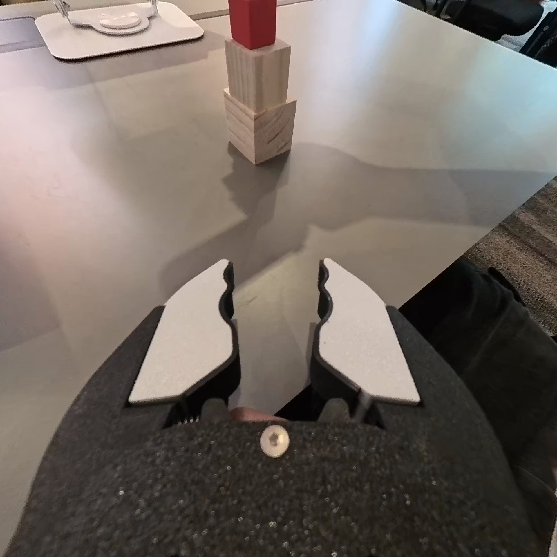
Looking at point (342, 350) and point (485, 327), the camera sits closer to point (342, 350).
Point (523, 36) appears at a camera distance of 90 in.
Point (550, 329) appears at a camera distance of 38 in.
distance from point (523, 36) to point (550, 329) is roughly 125 in
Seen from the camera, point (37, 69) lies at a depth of 12 in.
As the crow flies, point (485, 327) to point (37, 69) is 26 in.
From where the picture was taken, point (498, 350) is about 11 in away.
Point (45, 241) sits 8 in from the camera.
